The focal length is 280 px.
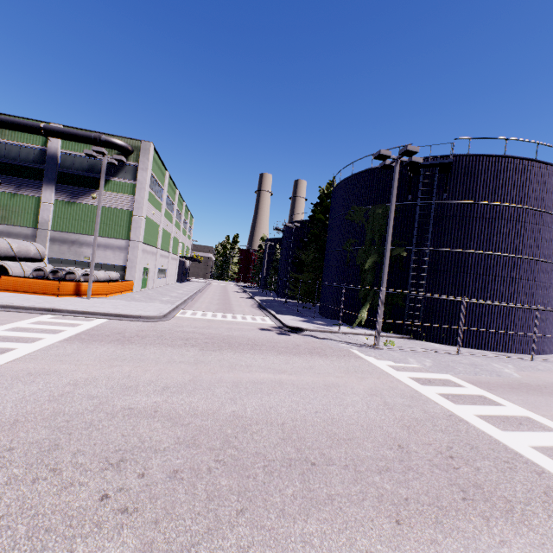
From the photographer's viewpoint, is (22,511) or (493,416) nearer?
(22,511)

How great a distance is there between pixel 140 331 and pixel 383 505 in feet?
38.3

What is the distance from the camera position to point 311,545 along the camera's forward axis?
130 inches

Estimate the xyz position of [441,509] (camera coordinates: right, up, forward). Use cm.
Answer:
(245, -345, 410)

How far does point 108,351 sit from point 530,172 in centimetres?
2478

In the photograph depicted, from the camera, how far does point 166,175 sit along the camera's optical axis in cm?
3544

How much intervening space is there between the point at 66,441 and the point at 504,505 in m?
7.17

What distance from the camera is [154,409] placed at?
19.6ft

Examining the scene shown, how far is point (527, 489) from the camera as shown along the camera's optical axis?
4.77 meters

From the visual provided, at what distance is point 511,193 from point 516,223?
1.86 meters

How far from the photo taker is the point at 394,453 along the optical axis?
5.39 m

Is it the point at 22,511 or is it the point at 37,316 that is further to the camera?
the point at 37,316

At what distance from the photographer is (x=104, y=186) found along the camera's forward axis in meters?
27.1

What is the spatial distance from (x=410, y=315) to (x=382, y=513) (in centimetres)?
1638

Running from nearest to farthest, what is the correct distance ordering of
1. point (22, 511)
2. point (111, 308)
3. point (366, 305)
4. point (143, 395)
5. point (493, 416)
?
point (22, 511), point (143, 395), point (493, 416), point (111, 308), point (366, 305)

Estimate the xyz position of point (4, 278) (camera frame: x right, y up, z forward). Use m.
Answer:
(-17.32, -0.14, 17.62)

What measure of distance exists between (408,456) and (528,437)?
150 inches

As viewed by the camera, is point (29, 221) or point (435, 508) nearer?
point (435, 508)

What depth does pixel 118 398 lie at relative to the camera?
20.6ft

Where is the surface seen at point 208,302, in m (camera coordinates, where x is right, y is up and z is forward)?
(-6.62, -2.57, 26.97)

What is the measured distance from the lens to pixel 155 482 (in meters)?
3.99

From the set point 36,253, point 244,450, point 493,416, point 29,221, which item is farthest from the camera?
point 29,221

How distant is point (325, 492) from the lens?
416cm
